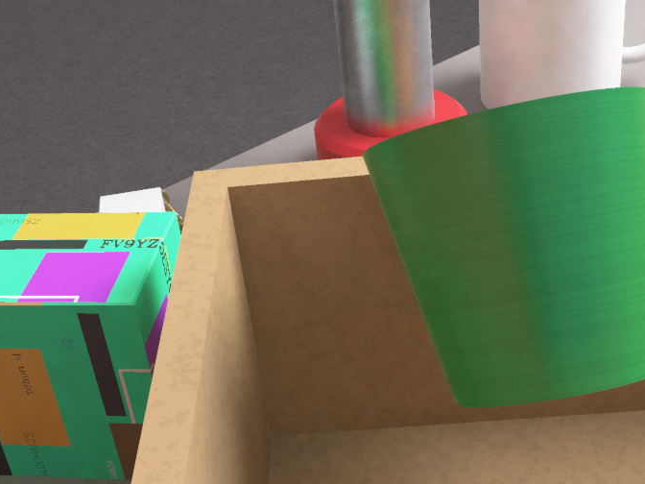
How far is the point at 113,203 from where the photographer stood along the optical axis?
51.6 centimetres

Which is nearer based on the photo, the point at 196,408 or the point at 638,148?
the point at 196,408

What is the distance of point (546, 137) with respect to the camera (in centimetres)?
27.9

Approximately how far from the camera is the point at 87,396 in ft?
1.285

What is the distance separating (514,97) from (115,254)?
310mm

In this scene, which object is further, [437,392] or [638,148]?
[437,392]

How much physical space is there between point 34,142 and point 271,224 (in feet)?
6.314

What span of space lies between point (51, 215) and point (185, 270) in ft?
0.391

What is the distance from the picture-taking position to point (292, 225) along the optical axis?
0.368 metres

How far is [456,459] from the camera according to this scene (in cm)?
40.4

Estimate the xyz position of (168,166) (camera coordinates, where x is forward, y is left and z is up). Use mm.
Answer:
(2046, 299, 146)

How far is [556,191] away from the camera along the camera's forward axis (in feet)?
0.921

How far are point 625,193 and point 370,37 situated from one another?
0.258 meters

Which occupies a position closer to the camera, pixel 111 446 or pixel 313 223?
pixel 313 223

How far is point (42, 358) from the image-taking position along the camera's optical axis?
38.4cm

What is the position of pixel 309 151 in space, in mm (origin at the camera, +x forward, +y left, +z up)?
(623, 8, 53)

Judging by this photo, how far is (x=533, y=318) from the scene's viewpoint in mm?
286

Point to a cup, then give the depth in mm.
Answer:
(532, 243), 283 mm
